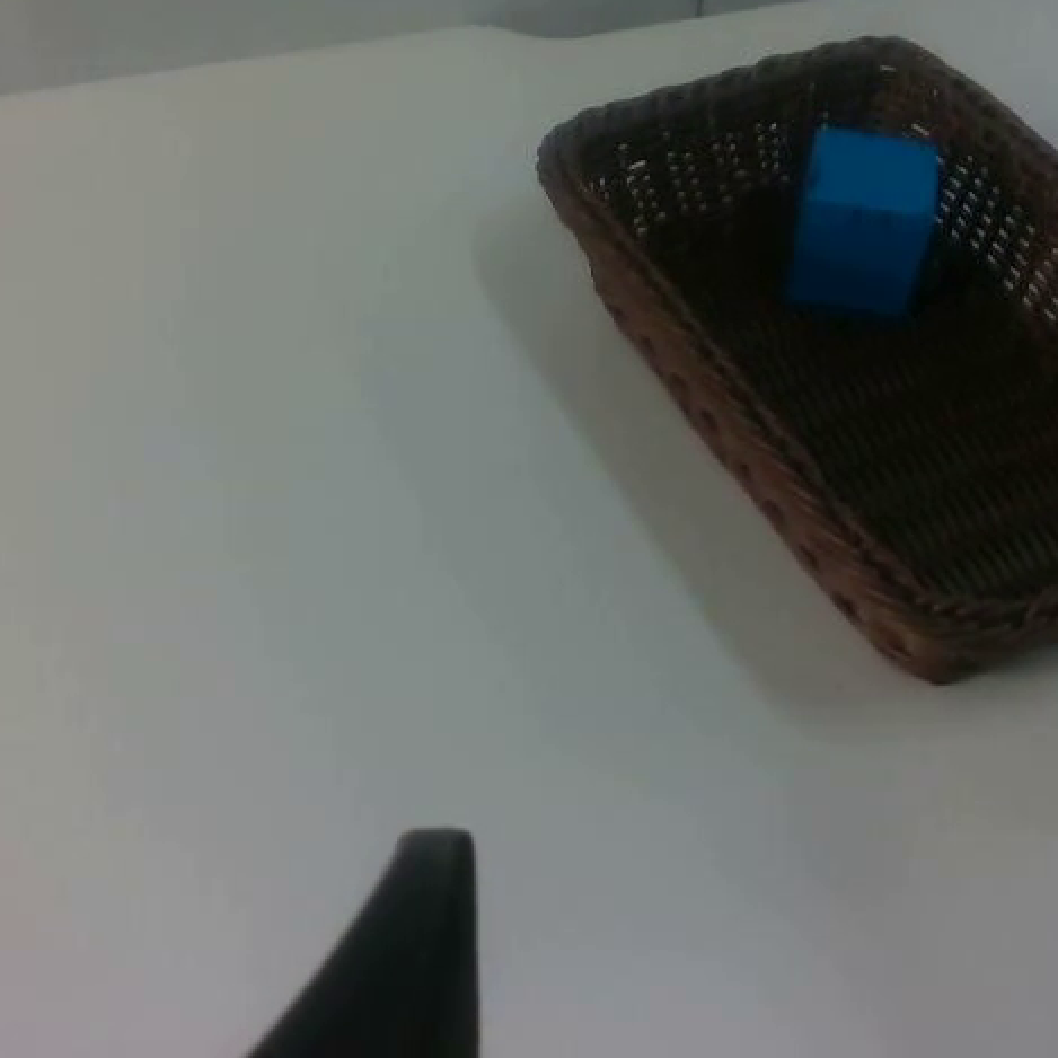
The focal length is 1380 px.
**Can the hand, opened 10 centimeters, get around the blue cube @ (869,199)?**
yes

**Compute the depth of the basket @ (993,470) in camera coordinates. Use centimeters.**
I'd say 52 centimeters.

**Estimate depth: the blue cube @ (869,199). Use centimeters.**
53 centimeters, roughly.

